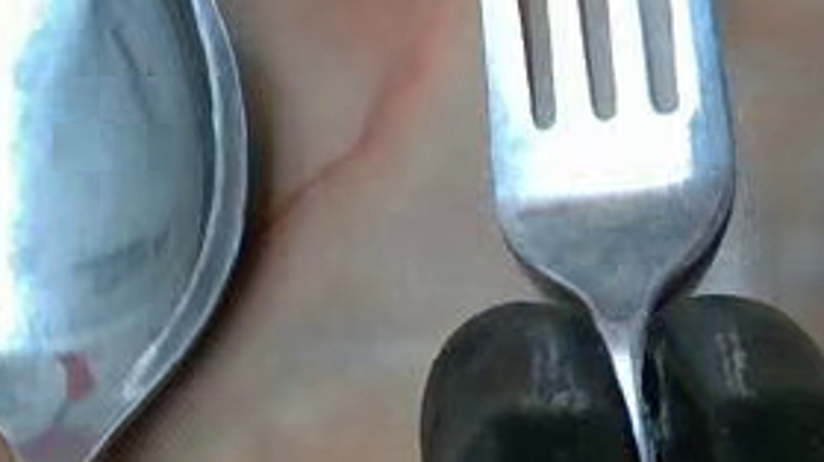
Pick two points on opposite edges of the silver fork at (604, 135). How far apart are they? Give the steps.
Actual size ≈ 2.4 cm
Opposite edges: (492, 143), (727, 127)
Size in the image = sqrt((727 - 492)^2 + (143 - 127)^2) = 236 px
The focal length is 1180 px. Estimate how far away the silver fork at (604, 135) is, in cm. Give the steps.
Distance from the camera = focal length * actual size / size in the image = 1180 * 2.4 / 236 = 12.0 cm
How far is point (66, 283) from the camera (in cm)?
11.6
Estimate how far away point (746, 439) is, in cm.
7.9
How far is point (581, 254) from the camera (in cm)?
11.9
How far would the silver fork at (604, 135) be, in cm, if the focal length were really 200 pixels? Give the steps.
Distance from the camera = focal length * actual size / size in the image = 200 * 2.4 / 236 = 2.0 cm
